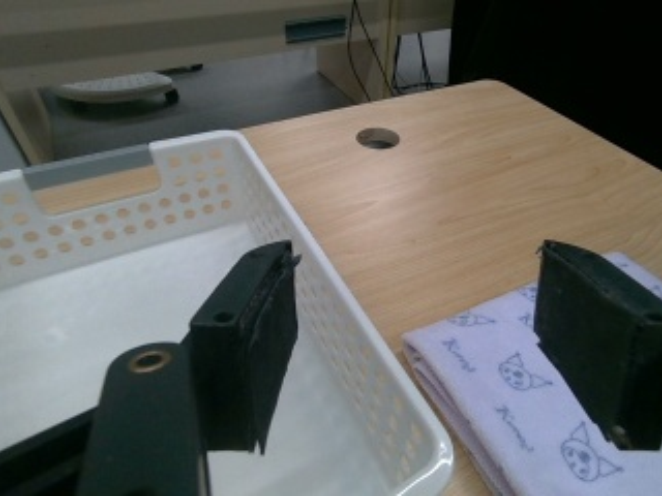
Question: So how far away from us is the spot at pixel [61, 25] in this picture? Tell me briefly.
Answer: Looking through the camera, the spot at pixel [61, 25] is about 45.7 inches away.

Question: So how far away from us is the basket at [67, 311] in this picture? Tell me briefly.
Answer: Looking through the camera, the basket at [67, 311] is about 12.8 inches away.

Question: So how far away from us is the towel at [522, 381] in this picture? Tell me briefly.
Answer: Looking through the camera, the towel at [522, 381] is about 9.7 inches away.

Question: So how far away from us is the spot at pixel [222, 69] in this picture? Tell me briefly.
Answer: Looking through the camera, the spot at pixel [222, 69] is about 80.9 inches away.

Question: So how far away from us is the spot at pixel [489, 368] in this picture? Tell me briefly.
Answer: Looking through the camera, the spot at pixel [489, 368] is about 10.0 inches away.

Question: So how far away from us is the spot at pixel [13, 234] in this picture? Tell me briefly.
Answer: Looking through the camera, the spot at pixel [13, 234] is about 12.7 inches away.

